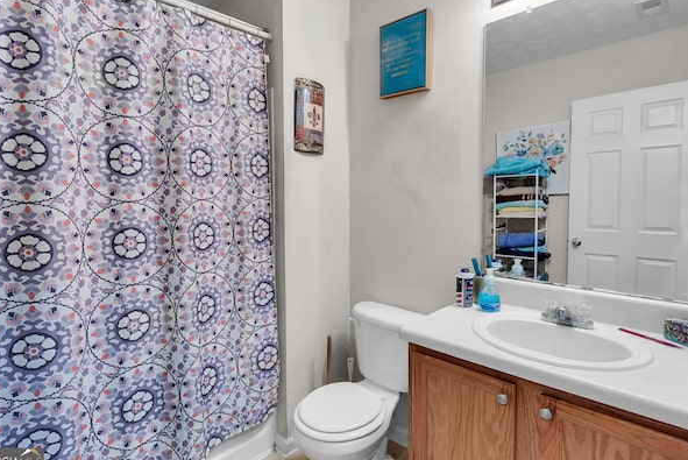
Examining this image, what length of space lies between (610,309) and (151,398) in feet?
5.71

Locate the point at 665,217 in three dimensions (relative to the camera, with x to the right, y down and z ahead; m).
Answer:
(1.06, -0.04, 1.18)

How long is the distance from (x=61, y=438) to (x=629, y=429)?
1651mm

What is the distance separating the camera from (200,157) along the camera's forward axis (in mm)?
1502

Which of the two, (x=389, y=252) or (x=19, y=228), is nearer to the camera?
(x=19, y=228)

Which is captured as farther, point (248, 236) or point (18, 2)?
point (248, 236)

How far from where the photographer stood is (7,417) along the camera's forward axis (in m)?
1.10

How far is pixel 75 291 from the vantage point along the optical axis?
3.91 ft

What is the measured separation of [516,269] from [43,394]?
1.76 meters

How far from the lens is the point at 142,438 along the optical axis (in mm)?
1377

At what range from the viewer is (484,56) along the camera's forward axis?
1532 mm

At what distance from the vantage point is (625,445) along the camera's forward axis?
86 centimetres

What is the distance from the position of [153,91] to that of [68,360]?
1001mm

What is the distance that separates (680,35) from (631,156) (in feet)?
1.28

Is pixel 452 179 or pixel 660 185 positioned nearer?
pixel 660 185

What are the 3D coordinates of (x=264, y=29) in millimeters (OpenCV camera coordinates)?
(-397, -1003, 1768)

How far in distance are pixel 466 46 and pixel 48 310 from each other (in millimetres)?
1889

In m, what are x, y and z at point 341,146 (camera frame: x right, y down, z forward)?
(-0.01, -0.48, 2.03)

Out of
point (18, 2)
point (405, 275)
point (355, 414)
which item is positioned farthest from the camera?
point (405, 275)

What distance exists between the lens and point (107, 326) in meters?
1.28

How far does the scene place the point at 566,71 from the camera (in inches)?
53.6

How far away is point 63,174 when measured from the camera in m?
1.16

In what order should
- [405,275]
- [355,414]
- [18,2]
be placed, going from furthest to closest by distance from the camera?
[405,275], [355,414], [18,2]
